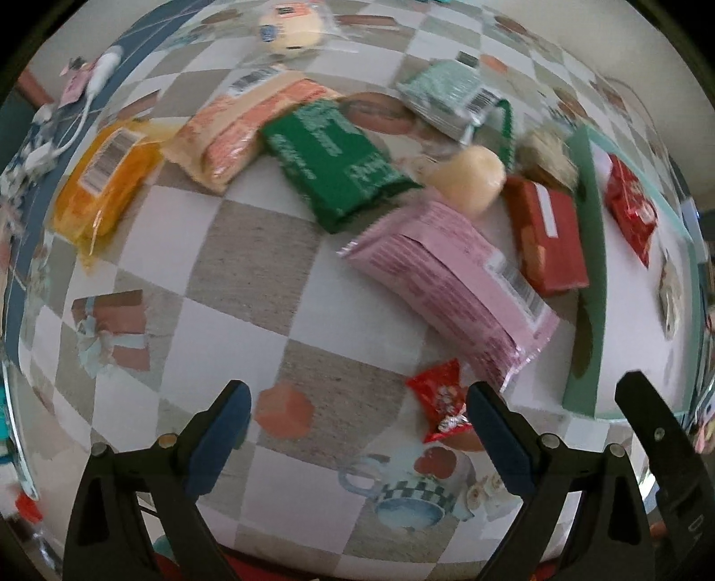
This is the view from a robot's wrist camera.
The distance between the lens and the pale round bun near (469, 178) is eleven centimetres.
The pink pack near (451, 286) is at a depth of eleven centimetres.
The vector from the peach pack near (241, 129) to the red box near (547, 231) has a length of eighteen centimetres.
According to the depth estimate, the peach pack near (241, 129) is twelve centimetres from the camera.
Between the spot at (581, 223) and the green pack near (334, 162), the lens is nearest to the green pack near (334, 162).
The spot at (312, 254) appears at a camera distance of fourteen centimetres.
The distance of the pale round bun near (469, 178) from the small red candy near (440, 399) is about eleven centimetres.
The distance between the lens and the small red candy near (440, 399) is thirteen centimetres.
